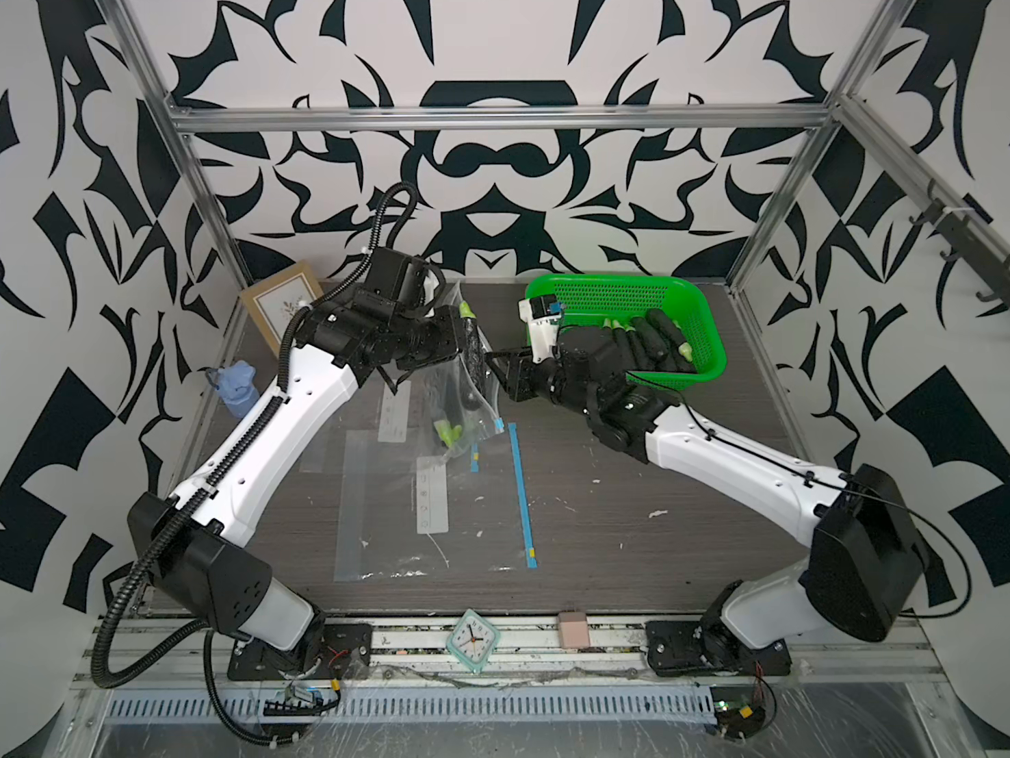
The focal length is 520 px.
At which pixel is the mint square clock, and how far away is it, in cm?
(473, 640), 74.7 cm
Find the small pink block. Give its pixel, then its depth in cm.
(573, 632), 76.0 cm
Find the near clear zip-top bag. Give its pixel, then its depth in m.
(409, 502), 0.897 m
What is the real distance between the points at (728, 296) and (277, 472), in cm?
112.5
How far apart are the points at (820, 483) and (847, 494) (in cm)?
2.4
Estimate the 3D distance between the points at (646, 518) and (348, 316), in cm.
64.1
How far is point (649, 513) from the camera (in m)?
0.888
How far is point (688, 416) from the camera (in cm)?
57.2
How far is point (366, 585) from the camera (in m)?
0.818
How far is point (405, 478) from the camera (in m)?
0.928
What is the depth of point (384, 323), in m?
0.561
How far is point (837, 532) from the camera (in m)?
0.424
